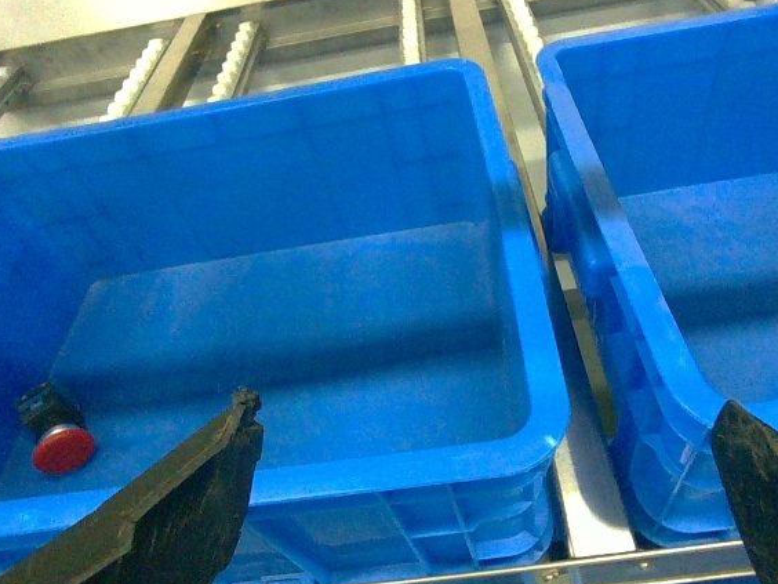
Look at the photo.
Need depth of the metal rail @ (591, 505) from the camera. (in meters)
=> I'd say 0.342 m.
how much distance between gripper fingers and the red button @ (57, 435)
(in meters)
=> Around 0.439 m, I'd say.
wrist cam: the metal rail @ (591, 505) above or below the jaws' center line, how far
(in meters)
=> Approximately 0.214 m down.
